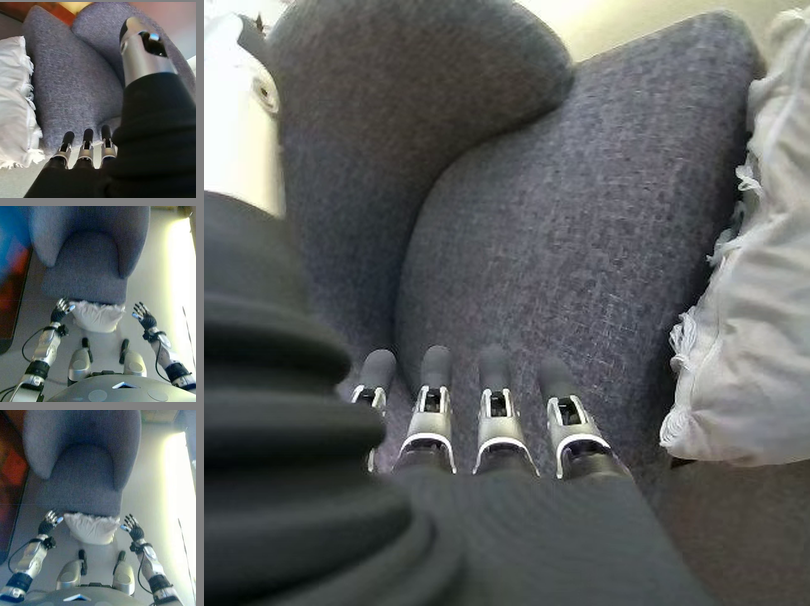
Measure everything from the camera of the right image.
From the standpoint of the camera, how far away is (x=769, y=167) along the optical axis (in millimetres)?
330

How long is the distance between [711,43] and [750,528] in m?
0.62

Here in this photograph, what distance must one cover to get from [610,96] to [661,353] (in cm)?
27.2

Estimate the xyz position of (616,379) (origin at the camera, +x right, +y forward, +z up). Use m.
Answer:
(0.101, 0.373, -0.073)

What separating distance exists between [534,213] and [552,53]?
18.7 centimetres

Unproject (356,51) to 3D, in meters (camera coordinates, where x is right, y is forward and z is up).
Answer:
(-0.213, 0.510, 0.360)

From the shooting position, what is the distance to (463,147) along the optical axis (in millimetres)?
652

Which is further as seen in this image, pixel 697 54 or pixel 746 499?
pixel 746 499

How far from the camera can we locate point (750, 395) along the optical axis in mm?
321

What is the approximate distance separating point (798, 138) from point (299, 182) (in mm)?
683

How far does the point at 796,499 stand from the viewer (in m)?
0.55

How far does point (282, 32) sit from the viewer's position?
0.54 metres

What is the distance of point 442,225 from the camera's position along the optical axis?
64.8 cm

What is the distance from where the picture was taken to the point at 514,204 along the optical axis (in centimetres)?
50.3

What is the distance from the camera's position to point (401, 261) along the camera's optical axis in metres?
0.76

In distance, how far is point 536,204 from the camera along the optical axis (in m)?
0.47

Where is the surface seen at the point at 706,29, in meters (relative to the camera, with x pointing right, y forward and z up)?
(0.175, 0.361, 0.243)

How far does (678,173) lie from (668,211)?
34 millimetres

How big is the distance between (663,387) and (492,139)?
426mm

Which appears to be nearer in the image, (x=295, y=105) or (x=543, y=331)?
(x=543, y=331)
